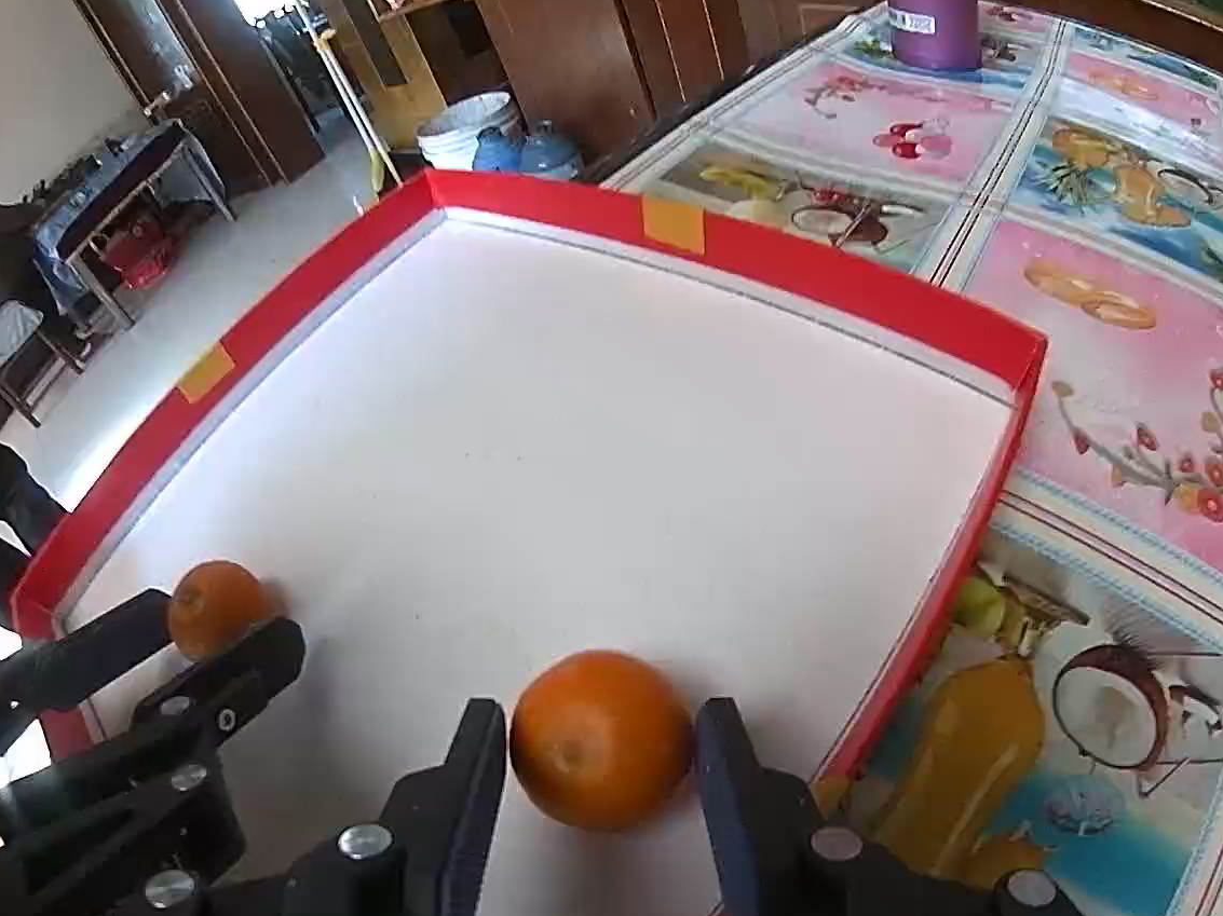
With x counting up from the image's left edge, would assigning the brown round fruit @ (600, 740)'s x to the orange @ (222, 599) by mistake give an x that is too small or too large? too large
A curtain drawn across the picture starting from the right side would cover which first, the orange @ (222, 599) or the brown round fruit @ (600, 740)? the brown round fruit
